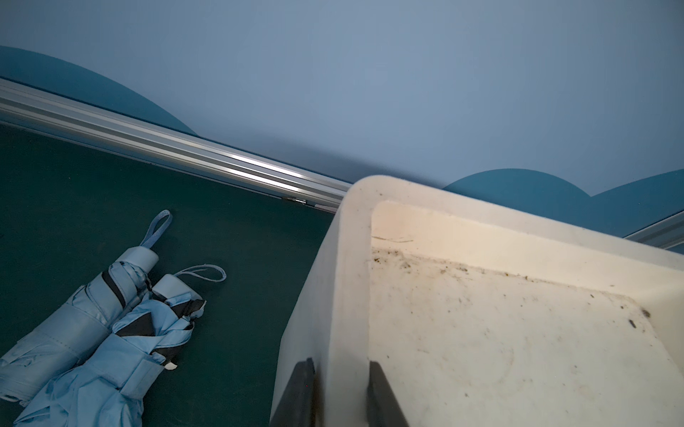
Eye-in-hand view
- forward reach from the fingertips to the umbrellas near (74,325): 10.7 cm
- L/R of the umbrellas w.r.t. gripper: left
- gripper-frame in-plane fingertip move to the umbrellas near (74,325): left 25.6 cm; down 9.2 cm
